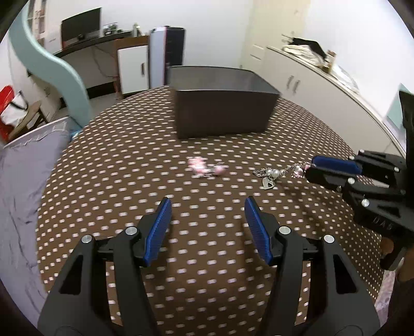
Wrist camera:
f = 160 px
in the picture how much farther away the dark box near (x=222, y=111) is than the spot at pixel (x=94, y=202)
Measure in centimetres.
5.9 cm

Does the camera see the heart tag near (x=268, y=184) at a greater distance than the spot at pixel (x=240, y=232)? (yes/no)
yes

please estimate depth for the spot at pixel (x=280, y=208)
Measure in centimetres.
15.0 cm

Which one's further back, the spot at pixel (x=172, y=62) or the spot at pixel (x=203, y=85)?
the spot at pixel (x=172, y=62)

